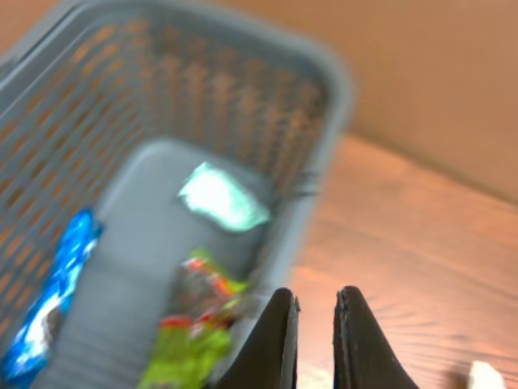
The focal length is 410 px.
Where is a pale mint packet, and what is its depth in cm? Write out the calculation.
Pixel: (215, 195)
Endpoints: (189, 175), (252, 227)
Apparent span = √((252 - 189)² + (227 - 175)²) = 82 px
Actual span ≈ 11.5 cm
Distance = focal length × actual span / apparent span = 410 × 11.5 / 82 = 57.5 cm
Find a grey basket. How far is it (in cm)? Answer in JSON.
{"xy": [151, 85], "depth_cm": 52.5}
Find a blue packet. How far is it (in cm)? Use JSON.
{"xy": [25, 359], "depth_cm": 41.6}
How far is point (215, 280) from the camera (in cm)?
46.4
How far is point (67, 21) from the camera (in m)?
0.394
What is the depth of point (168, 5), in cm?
43.1
